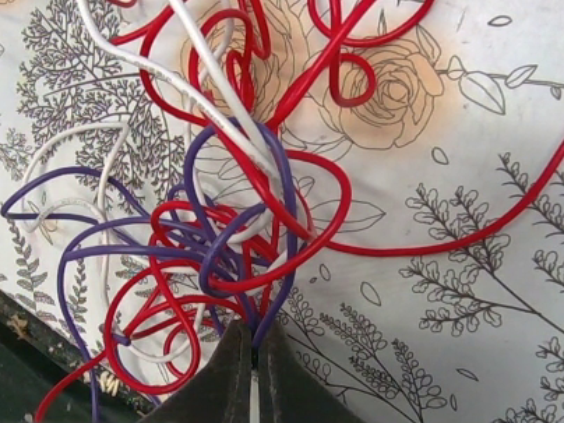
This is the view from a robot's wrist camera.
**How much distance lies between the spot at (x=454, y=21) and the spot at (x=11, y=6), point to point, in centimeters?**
15.1 centimeters.

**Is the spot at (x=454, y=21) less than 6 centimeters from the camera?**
No.

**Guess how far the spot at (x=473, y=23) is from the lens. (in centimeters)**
12.2 centimeters.

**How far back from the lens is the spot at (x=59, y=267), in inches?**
7.3 inches.

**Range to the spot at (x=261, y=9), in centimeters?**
14.4 centimeters.

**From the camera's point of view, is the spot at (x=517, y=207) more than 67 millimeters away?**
Yes.

